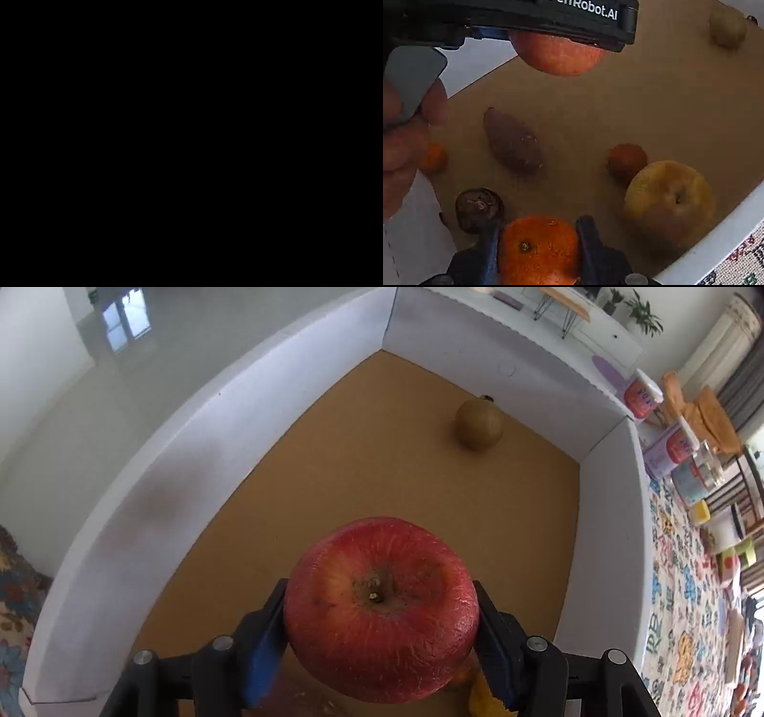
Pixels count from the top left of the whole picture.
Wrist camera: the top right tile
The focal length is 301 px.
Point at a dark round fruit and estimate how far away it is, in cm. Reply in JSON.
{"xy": [479, 203], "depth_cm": 23.2}
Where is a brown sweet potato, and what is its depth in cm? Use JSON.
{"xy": [512, 143], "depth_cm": 25.4}
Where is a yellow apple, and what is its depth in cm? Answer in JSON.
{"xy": [672, 201], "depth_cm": 16.5}
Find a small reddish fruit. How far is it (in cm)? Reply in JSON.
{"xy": [626, 160], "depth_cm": 21.6}
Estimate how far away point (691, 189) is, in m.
0.166
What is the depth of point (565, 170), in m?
0.257
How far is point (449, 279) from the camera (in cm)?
8.1
